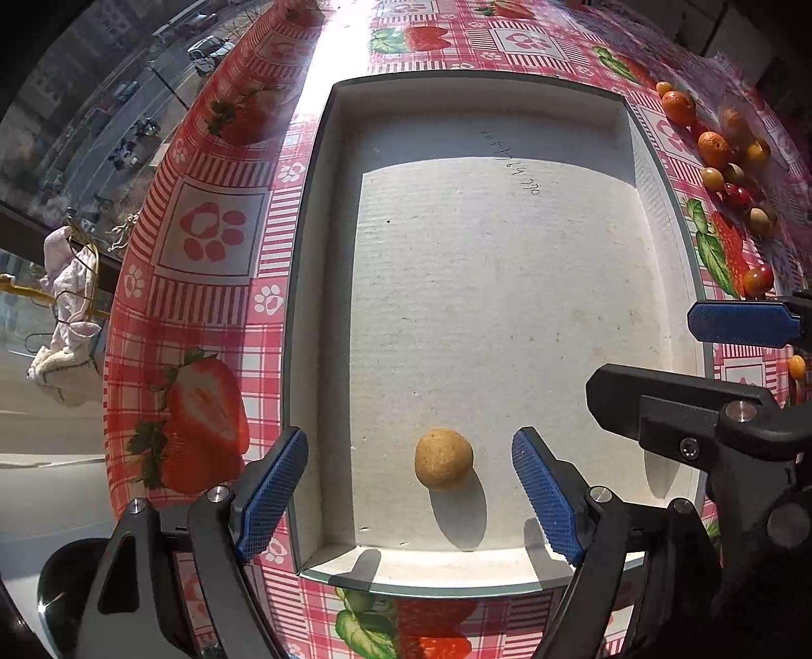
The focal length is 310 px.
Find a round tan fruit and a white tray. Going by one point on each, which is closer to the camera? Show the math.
Round tan fruit: pixel (444, 454), depth ≈ 11.8 cm
White tray: pixel (463, 282), depth ≈ 15.0 cm
Compare the depths: 11.8 < 15.0
Closer to the camera: round tan fruit
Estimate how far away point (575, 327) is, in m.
0.141
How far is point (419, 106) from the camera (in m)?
0.167
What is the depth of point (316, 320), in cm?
14.8
